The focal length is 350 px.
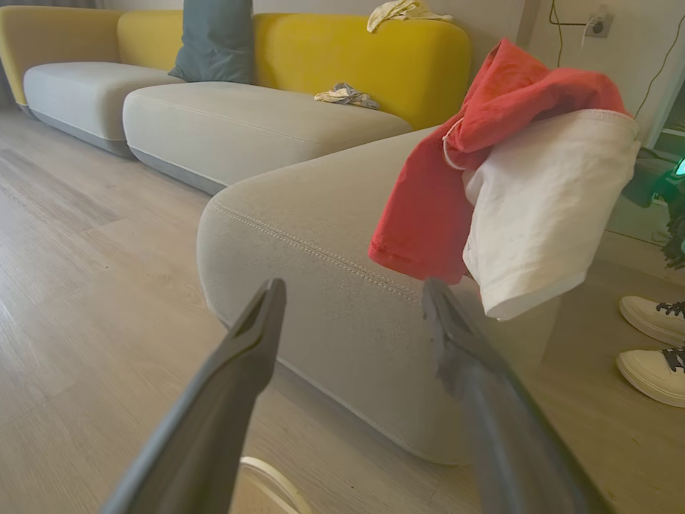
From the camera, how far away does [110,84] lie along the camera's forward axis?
5.110 ft

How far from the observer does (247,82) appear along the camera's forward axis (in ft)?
5.46

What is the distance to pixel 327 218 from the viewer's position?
1.669 ft

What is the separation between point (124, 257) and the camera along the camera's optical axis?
1.04 metres

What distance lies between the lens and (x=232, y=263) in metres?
0.57

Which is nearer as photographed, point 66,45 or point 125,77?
point 125,77

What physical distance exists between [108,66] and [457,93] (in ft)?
6.17

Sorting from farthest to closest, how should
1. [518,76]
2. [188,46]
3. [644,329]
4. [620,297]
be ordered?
1. [188,46]
2. [620,297]
3. [644,329]
4. [518,76]

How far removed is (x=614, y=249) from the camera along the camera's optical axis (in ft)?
4.07

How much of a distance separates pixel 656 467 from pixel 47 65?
3.03 meters

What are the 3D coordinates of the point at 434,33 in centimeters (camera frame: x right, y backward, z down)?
(33.0, -121.1, -80.3)

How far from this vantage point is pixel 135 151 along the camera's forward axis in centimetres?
155.1

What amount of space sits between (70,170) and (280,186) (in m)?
1.51

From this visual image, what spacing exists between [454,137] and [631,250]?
145.1 cm

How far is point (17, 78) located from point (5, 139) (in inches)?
21.02

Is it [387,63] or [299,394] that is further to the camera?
[387,63]

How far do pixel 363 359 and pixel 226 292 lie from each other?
0.29 metres

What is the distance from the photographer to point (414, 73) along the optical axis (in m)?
1.26

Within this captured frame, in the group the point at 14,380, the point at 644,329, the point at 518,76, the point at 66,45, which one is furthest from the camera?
the point at 66,45

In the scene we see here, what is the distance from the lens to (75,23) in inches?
86.62

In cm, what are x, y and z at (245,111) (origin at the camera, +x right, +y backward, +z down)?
(-31.4, -113.9, -47.0)

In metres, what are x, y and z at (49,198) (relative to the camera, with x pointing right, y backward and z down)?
(-1.094, -1.343, -0.220)

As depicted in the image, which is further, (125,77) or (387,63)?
(125,77)
